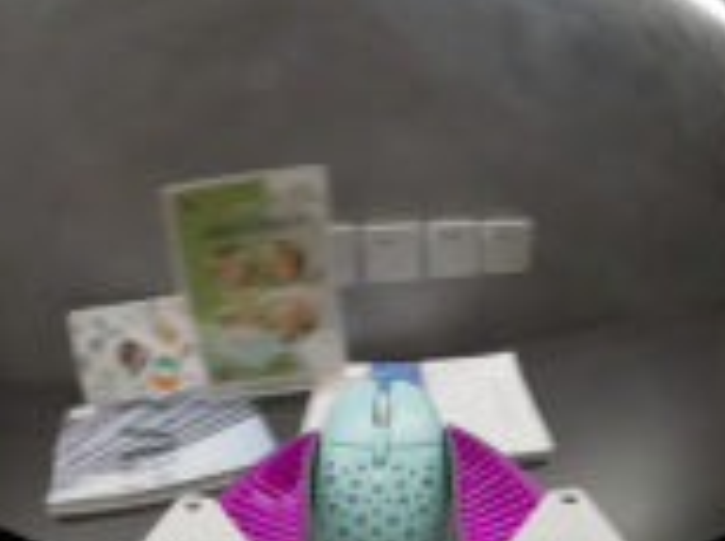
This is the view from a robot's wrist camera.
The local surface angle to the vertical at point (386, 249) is 1 degree.
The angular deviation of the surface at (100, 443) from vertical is 89 degrees.
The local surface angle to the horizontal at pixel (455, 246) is 89 degrees.
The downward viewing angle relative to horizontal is 16 degrees.
